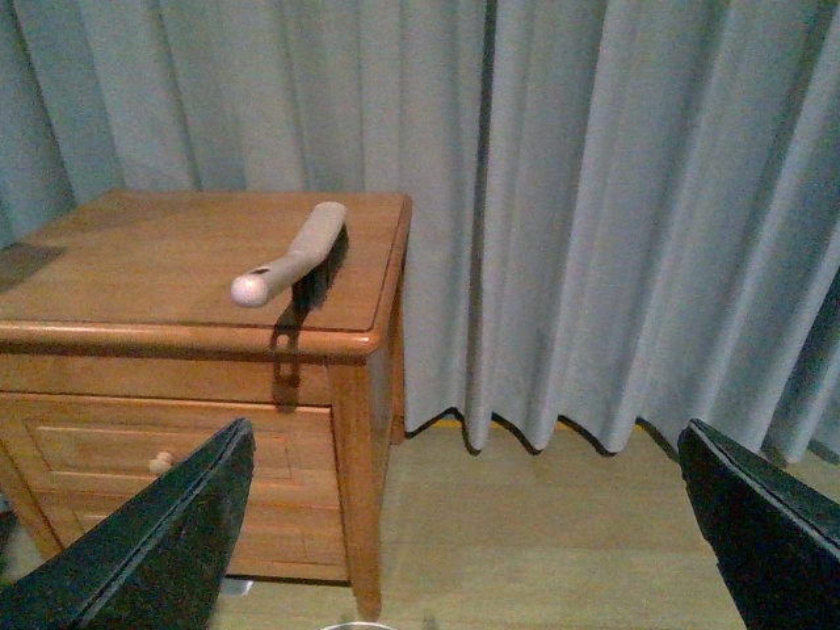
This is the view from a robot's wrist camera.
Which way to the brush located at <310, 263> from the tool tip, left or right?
left
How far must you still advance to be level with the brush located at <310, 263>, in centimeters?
Approximately 34.4 centimeters.
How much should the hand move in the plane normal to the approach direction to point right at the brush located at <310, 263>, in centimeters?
Left 10.5 centimeters / down 11.5 centimeters.
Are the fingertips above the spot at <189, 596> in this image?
Yes.
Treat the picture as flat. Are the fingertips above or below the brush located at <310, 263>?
Below.
